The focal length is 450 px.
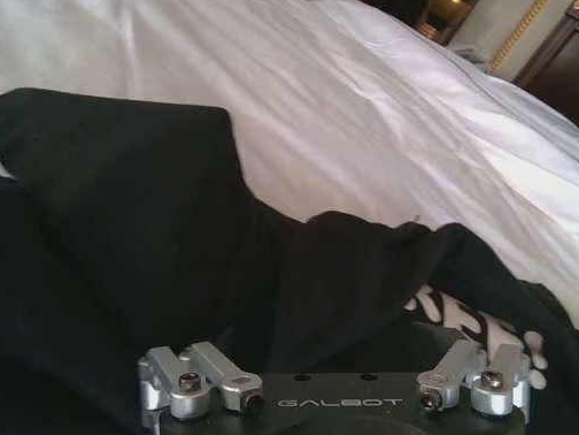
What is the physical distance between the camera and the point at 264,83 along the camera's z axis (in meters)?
0.512

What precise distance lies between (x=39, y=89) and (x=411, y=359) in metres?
0.261

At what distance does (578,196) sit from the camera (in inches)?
27.51

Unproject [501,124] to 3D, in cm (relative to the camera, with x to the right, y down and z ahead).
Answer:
(41.2, -17.9, 87.0)

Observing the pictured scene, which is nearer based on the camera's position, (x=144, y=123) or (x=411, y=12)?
(x=144, y=123)

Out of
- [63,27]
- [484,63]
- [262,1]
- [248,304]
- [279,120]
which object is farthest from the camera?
[484,63]

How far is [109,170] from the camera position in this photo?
204mm

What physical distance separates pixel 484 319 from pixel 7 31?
15.82 inches

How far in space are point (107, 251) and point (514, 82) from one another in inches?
87.63

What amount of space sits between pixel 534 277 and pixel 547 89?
173.2 centimetres

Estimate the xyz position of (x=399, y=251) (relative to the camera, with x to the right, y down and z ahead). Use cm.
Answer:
(7.8, 2.4, 32.1)

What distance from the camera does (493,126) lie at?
875 mm

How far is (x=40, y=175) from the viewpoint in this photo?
20.2 cm

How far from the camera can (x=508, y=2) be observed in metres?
2.185

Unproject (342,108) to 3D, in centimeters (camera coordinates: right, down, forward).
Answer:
(7.0, -14.0, 58.9)

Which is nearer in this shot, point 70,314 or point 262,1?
point 70,314

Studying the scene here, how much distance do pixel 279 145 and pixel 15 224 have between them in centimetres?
27.5

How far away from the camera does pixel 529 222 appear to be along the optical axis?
2.063 feet

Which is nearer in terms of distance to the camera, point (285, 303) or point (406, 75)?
point (285, 303)

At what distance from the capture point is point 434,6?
7.302ft

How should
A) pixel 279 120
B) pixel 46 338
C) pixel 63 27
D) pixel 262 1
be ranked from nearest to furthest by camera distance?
pixel 46 338
pixel 63 27
pixel 279 120
pixel 262 1

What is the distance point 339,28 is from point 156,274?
1.123 meters

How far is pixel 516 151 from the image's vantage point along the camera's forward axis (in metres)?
0.813
